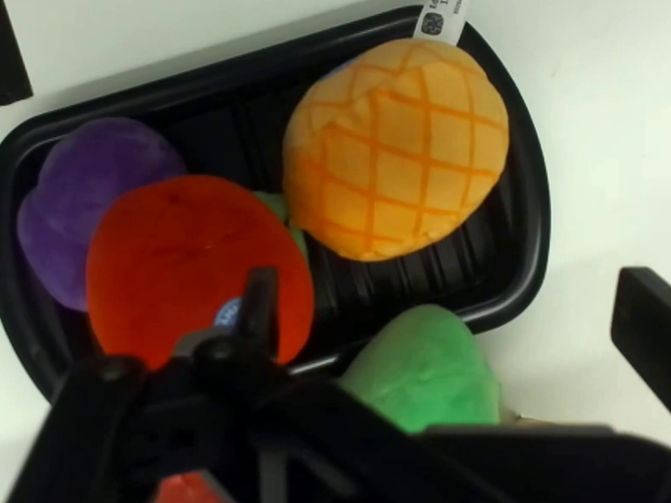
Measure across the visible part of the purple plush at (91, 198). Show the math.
True size ≈ 7.7 cm
Edge pixels: (36, 276), (144, 124)
Size in the image = √((144 - 36)² + (276 - 124)²) = 186 px
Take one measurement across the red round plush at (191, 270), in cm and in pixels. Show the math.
True size ≈ 7.3 cm
Edge pixels: (87, 275), (308, 266)
Size in the image = √((308 - 87)² + (275 - 266)²) = 221 px
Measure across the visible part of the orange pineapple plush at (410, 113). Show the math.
True size ≈ 7.2 cm
Edge pixels: (356, 57), (488, 194)
Size in the image = √((488 - 356)² + (194 - 57)²) = 190 px
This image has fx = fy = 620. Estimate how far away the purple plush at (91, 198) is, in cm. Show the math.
Depth = focal length · true size / size in the image = 620 · 7.7 / 186 = 25.7 cm
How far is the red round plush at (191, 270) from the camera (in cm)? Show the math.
Depth = focal length · true size / size in the image = 620 · 7.3 / 221 = 20.5 cm
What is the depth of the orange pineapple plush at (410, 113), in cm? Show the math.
Depth = focal length · true size / size in the image = 620 · 7.2 / 190 = 23.5 cm
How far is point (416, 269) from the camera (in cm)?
30.1
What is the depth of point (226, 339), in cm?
11.7
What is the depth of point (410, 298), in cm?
30.1
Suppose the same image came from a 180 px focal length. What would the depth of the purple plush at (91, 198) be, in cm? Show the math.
Depth = focal length · true size / size in the image = 180 · 7.7 / 186 = 7.5 cm
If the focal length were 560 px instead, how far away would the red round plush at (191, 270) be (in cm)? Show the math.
Depth = focal length · true size / size in the image = 560 · 7.3 / 221 = 18.5 cm
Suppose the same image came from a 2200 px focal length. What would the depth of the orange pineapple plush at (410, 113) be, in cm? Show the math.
Depth = focal length · true size / size in the image = 2200 · 7.2 / 190 = 83.4 cm
